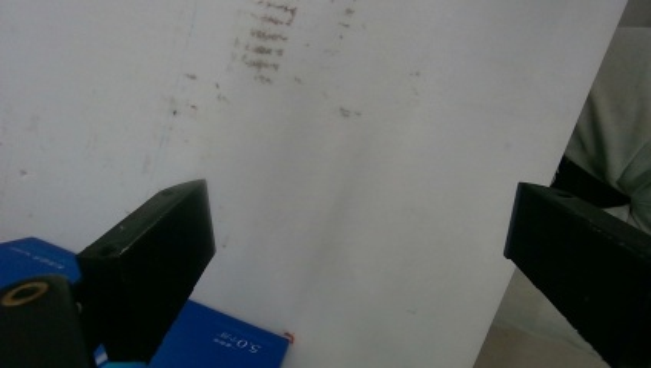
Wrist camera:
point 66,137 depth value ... 27.8 centimetres.
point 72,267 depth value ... 26.4 centimetres.
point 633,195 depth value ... 41.3 centimetres.
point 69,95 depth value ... 27.5 centimetres.
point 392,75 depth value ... 25.0 centimetres.
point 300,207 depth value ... 26.4 centimetres.
